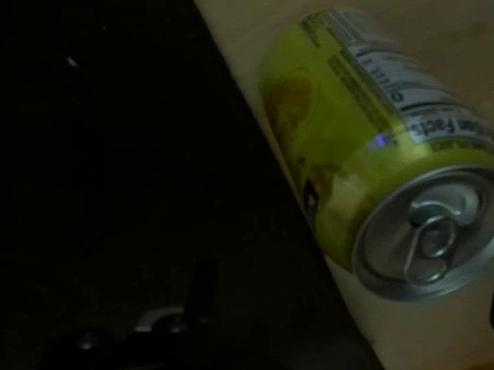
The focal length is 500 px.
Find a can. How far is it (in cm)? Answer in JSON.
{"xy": [398, 159], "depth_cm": 13.9}
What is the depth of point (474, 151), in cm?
13.8
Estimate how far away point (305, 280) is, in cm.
32.7
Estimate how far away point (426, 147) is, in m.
0.138
